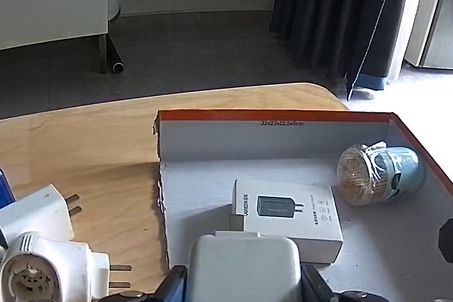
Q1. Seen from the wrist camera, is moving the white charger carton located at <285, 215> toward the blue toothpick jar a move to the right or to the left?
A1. right

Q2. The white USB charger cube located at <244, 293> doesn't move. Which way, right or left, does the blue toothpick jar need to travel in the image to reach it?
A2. left

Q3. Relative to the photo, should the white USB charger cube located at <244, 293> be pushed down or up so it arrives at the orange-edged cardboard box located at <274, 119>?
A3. up

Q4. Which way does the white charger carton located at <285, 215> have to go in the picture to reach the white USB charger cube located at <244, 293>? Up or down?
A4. down

